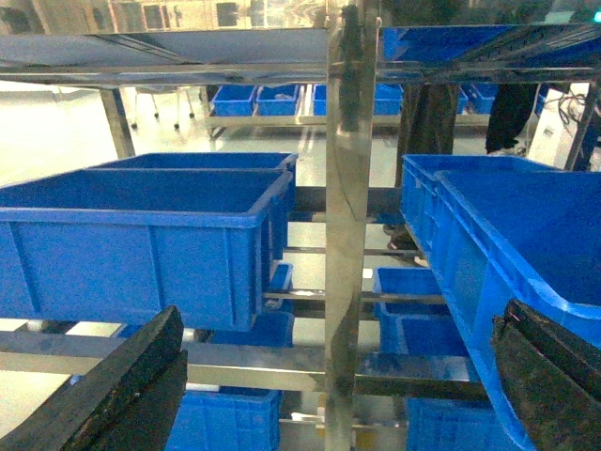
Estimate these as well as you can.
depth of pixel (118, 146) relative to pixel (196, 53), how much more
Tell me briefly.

Roughly 25.9 inches.

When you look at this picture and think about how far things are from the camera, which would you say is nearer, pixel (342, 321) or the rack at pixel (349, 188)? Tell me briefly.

The rack at pixel (349, 188).

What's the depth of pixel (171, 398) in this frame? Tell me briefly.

3.7 inches.

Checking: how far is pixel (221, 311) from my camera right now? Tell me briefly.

Maybe 20.1 inches.

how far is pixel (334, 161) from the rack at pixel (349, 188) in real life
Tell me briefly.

Around 1.1 inches.

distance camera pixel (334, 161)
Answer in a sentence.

It's about 13.0 inches away.

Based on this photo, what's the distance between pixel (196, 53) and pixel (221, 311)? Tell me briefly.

Around 12.8 inches, point to point.

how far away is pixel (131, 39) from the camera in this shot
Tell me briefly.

Looks like 14.3 inches.

